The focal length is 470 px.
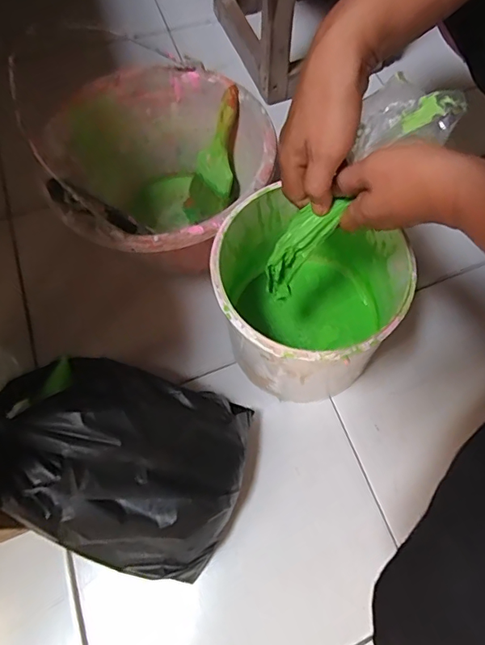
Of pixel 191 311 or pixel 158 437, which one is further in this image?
pixel 191 311

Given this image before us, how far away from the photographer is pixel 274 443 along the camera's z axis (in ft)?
1.776

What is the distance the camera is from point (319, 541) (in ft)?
1.694

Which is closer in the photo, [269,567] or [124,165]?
[269,567]

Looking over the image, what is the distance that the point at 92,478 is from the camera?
1.330 feet

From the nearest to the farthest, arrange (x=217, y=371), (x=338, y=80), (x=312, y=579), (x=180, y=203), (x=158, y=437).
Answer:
(x=338, y=80), (x=158, y=437), (x=312, y=579), (x=217, y=371), (x=180, y=203)

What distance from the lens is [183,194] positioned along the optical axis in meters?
0.663

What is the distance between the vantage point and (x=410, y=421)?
0.542 m

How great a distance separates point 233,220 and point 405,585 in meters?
0.304

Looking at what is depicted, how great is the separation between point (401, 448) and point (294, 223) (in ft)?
0.979

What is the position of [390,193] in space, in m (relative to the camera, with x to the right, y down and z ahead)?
(0.102, -0.090, 0.309)

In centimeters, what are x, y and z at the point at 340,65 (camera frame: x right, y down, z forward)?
(6.8, -17.8, 30.5)

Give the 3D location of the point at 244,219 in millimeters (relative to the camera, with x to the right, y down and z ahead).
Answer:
(3, -100, 447)

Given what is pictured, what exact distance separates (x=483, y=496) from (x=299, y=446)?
0.876 feet

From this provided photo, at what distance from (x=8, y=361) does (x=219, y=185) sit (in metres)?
0.317

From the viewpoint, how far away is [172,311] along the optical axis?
0.585 m

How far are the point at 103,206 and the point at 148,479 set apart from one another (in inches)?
10.54

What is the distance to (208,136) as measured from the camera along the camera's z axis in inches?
23.66

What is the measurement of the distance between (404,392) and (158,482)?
0.289 m

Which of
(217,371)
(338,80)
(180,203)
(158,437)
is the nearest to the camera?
(338,80)

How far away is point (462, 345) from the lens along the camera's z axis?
54.6 centimetres

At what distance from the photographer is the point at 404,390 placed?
548mm
